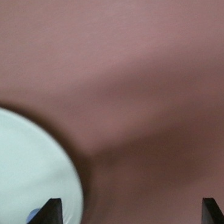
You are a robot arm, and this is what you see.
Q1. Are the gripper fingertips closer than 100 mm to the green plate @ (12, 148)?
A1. no

